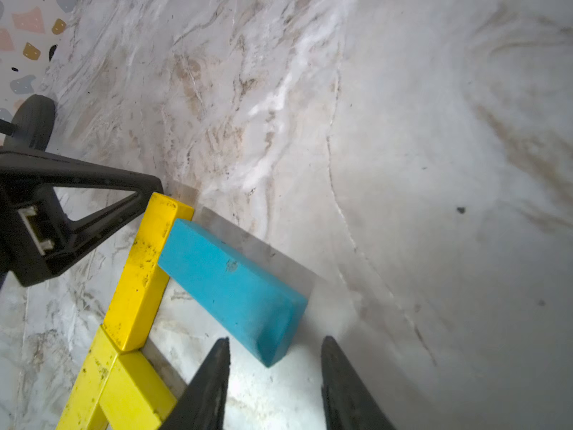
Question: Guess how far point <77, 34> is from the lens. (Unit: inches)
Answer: approx. 13.1 in

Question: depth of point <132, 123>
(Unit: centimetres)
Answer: approx. 21.5 cm

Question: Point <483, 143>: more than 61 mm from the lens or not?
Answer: yes

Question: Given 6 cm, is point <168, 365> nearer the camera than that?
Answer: no

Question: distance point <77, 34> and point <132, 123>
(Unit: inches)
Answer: approx. 10.2 in

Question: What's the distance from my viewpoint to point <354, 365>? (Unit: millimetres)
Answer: approx. 100 mm

